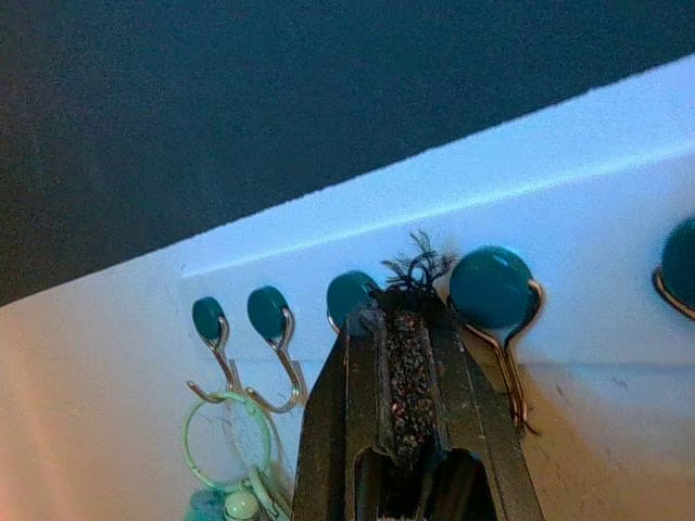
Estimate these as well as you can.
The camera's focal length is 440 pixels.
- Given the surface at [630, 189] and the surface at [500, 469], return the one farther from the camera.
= surface at [630, 189]
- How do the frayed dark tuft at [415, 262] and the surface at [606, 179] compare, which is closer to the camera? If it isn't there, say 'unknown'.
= surface at [606, 179]
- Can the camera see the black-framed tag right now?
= nope
